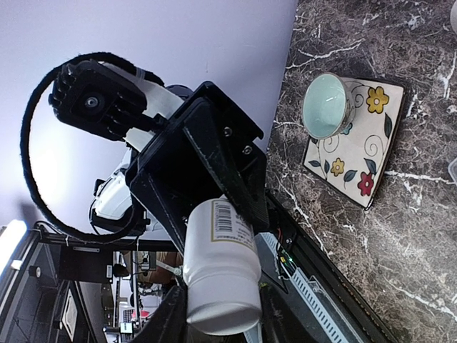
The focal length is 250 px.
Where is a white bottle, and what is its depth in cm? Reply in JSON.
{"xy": [221, 271], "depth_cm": 8.5}
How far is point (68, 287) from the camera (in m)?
3.74
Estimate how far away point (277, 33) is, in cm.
64.3
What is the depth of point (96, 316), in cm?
426.5
